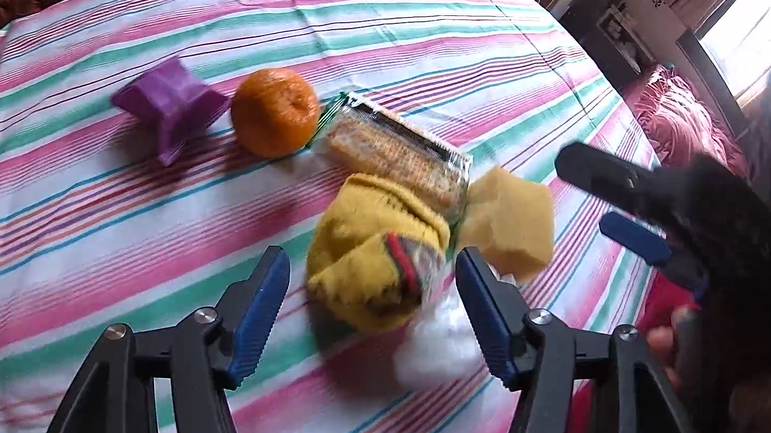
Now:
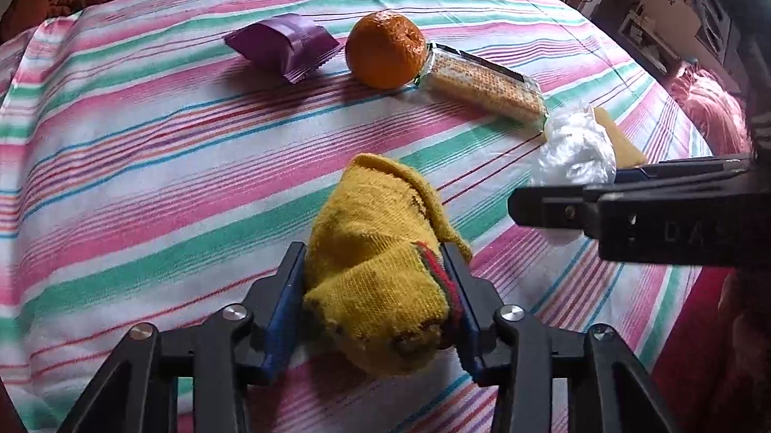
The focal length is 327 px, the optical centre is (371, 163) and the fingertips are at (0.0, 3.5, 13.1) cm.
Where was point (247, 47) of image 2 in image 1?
[133, 109]
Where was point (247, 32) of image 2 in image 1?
[127, 93]
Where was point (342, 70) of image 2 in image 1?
[230, 128]
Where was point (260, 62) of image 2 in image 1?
[149, 121]
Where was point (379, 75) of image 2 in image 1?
[264, 143]
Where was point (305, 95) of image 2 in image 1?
[189, 164]
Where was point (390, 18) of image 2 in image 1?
[274, 83]
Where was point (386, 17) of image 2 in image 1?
[269, 82]
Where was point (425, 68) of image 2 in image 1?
[323, 130]
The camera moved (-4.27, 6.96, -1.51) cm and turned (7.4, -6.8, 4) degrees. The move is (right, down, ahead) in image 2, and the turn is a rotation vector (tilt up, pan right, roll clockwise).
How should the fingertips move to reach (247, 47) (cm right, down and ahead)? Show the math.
Match in image 1: (133, 109)
Lens distortion: large, but it has little effect on this depth
With the camera's turn undone = (133, 109) rotated by (-7.4, 6.8, -4) degrees = (188, 168)
Shift in y = 168 - 47 = 121 px
Pixels from centre = 168 - 163 = 5 px
Depth = (focal length · move down - pixels from centre · move ahead) / shift = (327 · 6.96 - 5 · (-1.51)) / 121 = (2275.92 - (-7.55)) / 121 = 2283.47 / 121 = 18.9 cm
Right of the camera ≈ -7.9 cm
Down from the camera ≈ -7.4 cm
From the fingertips = (right, down, depth) - fingertips = (-7.9, -7.4, 18.9) - (0.0, 3.5, 13.1) = (-7.9, -10.9, 5.8) cm
Between the fingers? no
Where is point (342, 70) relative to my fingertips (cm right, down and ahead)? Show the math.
Match in image 1: (230, 128)
Lens distortion: small
With the camera's turn undone = (230, 128) rotated by (-7.4, 6.8, -4) degrees = (274, 179)
Shift in y = 179 - 70 = 109 px
Pixels from centre = 179 - 163 = 16 px
Depth = (focal length · move down - pixels from centre · move ahead) / shift = (327 · 6.96 - 16 · (-1.51)) / 109 = (2275.92 - (-24.16)) / 109 = 2300.08 / 109 = 21.1 cm
Right of the camera ≈ -2.0 cm
Down from the camera ≈ -6.3 cm
From the fingertips = (right, down, depth) - fingertips = (-2.0, -6.3, 21.1) - (0.0, 3.5, 13.1) = (-2.0, -9.8, 8.0) cm
Between the fingers? no
